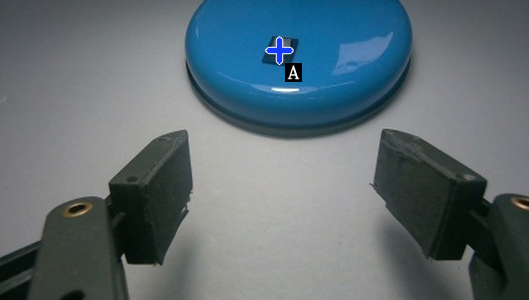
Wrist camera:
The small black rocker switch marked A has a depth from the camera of 145 millimetres.
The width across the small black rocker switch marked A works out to 14 millimetres.
